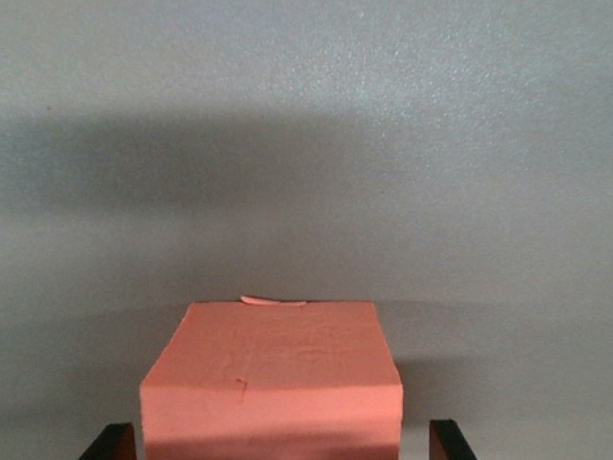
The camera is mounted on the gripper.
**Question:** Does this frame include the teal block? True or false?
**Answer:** false

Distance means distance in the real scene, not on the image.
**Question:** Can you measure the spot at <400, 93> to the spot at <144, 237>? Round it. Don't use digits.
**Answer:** four inches

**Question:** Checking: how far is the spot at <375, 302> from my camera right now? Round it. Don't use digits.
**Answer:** seven inches

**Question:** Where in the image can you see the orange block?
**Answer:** <273, 398>

